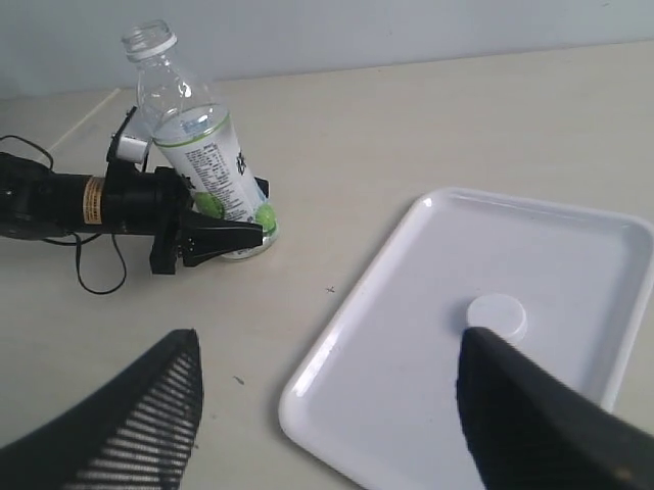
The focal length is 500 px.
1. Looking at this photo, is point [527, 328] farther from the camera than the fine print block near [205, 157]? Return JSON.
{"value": false}
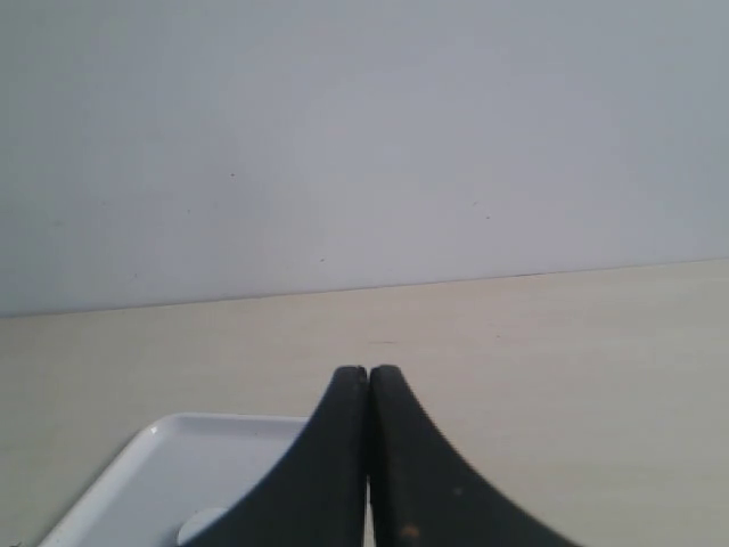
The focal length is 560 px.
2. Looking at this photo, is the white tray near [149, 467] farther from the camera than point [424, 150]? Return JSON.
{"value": false}
